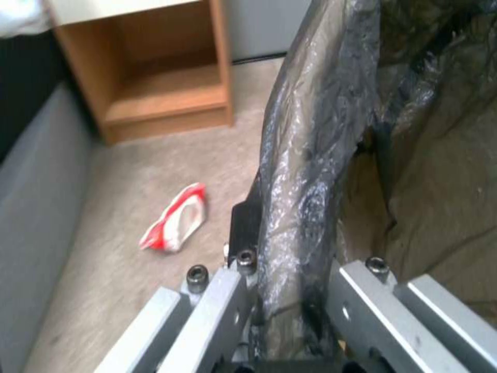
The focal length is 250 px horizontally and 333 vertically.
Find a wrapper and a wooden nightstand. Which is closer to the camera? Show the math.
Wrapper: pixel (176, 220), depth ≈ 54.8 cm
Wooden nightstand: pixel (155, 77), depth ≈ 89.7 cm
Comparison: 54.8 < 89.7
Closer to the camera: wrapper
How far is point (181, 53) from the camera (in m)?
0.99
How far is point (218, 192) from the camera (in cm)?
64.9
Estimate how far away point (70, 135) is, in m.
0.66
